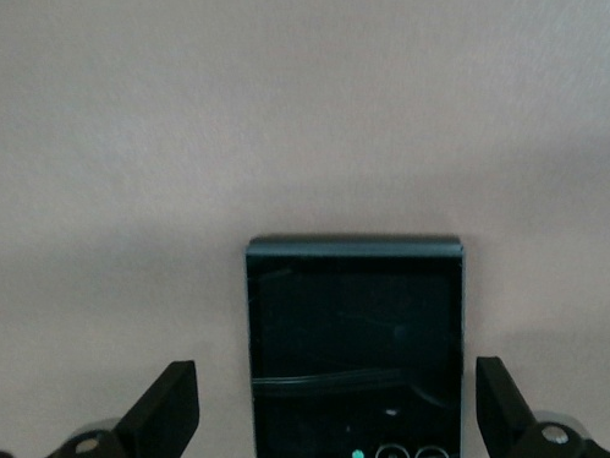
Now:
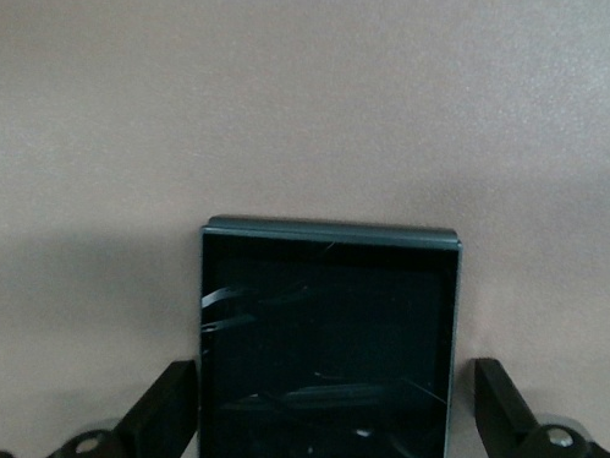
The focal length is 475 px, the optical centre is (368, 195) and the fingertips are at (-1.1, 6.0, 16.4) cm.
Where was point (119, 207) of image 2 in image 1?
[164, 216]
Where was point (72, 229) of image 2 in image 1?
[118, 233]
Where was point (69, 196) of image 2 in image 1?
[117, 207]
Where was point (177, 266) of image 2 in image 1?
[220, 264]
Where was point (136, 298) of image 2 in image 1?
[181, 288]
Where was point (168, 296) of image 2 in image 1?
[212, 287]
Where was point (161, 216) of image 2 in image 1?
[203, 222]
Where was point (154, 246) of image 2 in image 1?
[197, 247]
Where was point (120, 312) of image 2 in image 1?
[166, 299]
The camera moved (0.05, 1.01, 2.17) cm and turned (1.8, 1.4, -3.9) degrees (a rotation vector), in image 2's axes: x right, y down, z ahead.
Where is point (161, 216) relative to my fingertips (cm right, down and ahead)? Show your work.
In image 1: (203, 222)
Lens distortion: small
Corrected for the turn = (203, 222) rotated by (-1.8, -1.4, 3.9) degrees = (188, 225)
Shift in x = 188 - 161 = 27 px
Pixels from centre = 188 - 368 = -180 px
Depth = (focal length * move right - pixels from centre * move ahead) / shift = (475 * 0.05 - (-180) * 2.17) / 27 = (23.75 - (-390.6)) / 27 = 414.35 / 27 = 15.3 cm
Right of the camera = (x - centre x) * depth / focal length = (161 - 368) * 15.3 / 475 = -6.7 cm
Down from the camera = (y - centre y) * depth / focal length = (216 - 195) * 15.3 / 475 = 0.7 cm
Offset = (right, down, depth) - fingertips = (-6.7, 0.7, 15.3) - (-1.1, 6.0, 16.4) = (-5.6, -5.3, -1.1) cm
Between the fingers? no
